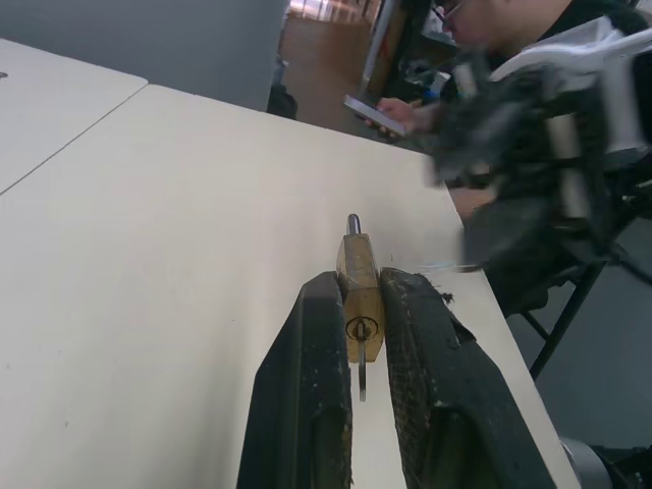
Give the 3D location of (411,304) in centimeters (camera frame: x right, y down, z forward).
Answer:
(1.7, 1.1, 7.7)

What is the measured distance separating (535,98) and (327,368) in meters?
0.160

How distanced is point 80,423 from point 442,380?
19.3 cm

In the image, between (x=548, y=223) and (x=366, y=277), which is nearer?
(x=366, y=277)

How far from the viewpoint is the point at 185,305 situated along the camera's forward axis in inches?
10.25

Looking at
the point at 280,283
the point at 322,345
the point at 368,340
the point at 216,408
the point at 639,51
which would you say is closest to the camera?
the point at 322,345

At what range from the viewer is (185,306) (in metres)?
0.260

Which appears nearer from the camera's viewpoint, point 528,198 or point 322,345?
point 322,345

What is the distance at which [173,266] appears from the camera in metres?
0.286

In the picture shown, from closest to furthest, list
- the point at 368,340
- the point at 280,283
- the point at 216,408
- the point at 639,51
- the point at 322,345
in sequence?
the point at 322,345 < the point at 368,340 < the point at 639,51 < the point at 216,408 < the point at 280,283

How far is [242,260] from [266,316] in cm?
5.9

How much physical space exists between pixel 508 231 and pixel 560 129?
5.2cm

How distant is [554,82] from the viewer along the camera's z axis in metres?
0.167

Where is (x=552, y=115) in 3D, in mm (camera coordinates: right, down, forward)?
(95, -55, 165)

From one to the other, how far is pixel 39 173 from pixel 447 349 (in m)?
0.374

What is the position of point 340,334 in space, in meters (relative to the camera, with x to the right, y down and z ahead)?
(0.003, 0.016, 0.071)

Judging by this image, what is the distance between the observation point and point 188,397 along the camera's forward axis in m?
0.211

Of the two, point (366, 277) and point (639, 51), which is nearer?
point (366, 277)

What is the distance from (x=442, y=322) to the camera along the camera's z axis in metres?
0.072

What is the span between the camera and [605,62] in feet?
0.515

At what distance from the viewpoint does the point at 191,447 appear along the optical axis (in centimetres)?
19.2

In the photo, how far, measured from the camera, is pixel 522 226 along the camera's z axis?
15.5 centimetres

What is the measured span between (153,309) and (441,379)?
0.230m
